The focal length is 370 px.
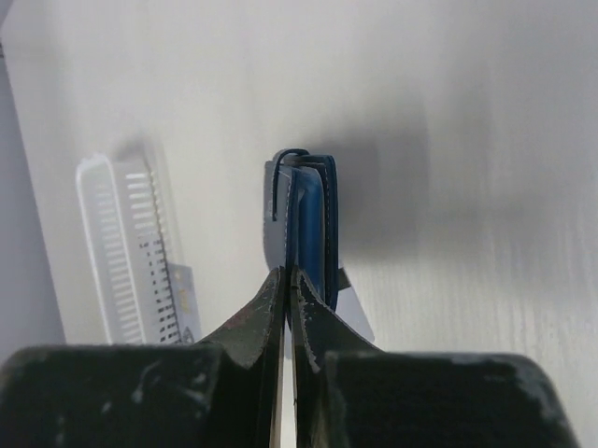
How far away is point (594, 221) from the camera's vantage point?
13.8cm

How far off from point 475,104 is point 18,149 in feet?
2.88

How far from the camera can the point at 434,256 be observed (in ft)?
0.60

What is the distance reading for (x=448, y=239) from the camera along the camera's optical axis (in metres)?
0.18

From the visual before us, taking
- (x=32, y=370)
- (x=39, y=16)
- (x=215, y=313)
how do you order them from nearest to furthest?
(x=32, y=370) < (x=215, y=313) < (x=39, y=16)

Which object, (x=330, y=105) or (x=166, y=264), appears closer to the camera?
(x=330, y=105)

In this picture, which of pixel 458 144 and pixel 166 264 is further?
pixel 166 264

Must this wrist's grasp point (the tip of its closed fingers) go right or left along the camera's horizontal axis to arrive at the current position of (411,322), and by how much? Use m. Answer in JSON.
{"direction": "right", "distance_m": 0.065}

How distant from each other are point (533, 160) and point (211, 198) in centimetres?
22.9

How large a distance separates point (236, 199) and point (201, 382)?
0.26m

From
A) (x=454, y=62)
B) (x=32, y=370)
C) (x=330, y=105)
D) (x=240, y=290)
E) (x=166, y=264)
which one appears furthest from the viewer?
(x=166, y=264)

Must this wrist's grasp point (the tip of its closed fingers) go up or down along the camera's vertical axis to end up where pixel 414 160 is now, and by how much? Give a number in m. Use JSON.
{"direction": "up", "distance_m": 0.054}

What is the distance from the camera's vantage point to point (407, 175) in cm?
18.6

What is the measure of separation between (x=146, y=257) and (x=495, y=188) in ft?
1.01

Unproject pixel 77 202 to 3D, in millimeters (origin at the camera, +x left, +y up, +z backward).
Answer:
(327, 37, -536)

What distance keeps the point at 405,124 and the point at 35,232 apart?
2.741 ft

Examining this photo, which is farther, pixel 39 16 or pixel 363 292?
pixel 39 16

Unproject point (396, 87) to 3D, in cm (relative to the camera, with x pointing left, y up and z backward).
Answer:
(-4.9, 7.0, -18.2)

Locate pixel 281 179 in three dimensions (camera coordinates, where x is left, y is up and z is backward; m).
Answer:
(0.008, 0.022, -0.169)

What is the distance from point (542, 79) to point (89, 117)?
1.570 ft

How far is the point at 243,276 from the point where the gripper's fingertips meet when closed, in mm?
151

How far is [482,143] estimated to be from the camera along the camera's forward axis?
160mm

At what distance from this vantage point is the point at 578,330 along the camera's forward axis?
0.15 m

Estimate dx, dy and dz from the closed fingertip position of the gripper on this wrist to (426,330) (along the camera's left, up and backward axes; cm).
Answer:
(-7.2, -3.5, -4.5)

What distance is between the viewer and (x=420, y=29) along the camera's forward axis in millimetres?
169

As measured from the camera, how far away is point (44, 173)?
626 mm

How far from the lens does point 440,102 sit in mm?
169
